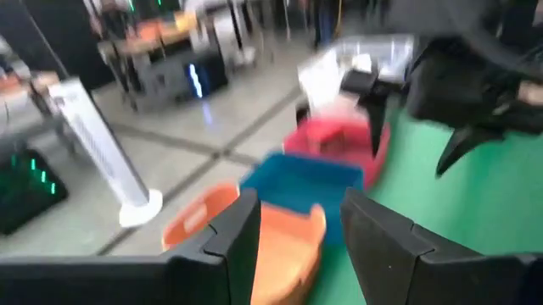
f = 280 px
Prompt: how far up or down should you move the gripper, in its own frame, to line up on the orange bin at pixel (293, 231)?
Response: Down: 19.9 cm.

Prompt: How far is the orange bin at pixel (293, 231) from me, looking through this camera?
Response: 42.2 cm.

